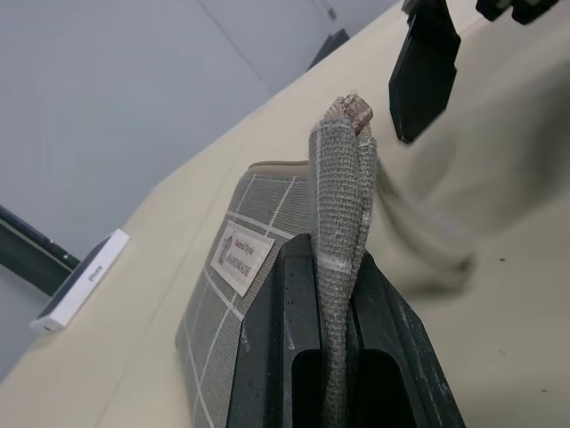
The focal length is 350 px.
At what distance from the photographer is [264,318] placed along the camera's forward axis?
2.54 inches

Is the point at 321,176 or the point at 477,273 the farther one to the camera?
the point at 477,273

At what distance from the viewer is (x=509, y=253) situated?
130mm

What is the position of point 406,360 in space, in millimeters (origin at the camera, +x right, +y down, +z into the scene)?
(20, 24, 58)

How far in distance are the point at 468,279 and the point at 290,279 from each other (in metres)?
0.094

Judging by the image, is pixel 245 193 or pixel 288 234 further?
pixel 245 193

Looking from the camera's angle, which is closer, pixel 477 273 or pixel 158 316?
pixel 477 273

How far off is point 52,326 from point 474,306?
584mm

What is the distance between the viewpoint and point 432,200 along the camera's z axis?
18.1 cm

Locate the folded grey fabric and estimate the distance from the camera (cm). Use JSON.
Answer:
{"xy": [343, 205], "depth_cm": 6.9}

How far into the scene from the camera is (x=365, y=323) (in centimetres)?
6.2

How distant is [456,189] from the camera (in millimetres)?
176

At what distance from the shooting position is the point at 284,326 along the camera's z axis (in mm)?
61

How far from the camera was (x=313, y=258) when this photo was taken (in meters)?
0.075

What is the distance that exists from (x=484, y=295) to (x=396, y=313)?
7.9cm

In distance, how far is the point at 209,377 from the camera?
0.164 m

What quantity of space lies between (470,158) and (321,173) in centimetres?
14.6

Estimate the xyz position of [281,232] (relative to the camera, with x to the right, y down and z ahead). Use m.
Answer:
(-0.001, 0.006, 0.144)
